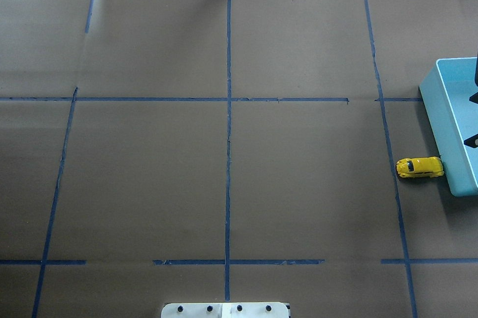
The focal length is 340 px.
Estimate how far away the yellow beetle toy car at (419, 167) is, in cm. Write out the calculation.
Physical size ~ 10.5 cm
Edge pixels: (396, 168), (442, 166)
Size in pixels = sqrt((442 - 396)**2 + (168 - 166)**2) = 46 px
Depth = focal length * physical size / size in pixels = 340 * 10.5 / 46 = 77.6 cm
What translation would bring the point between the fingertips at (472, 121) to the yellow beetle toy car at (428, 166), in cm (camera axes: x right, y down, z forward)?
2.3, 9.5, 18.1
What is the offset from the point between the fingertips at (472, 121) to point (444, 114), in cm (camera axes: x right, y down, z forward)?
6.5, -2.6, 19.0
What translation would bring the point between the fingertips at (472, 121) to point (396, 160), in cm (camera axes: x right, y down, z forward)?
-3.4, 8.4, 22.0
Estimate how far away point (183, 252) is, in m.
0.76
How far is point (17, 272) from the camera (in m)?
0.74
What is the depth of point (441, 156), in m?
0.83
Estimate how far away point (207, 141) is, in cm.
86.0
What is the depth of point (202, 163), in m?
0.84
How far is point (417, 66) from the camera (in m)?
0.94
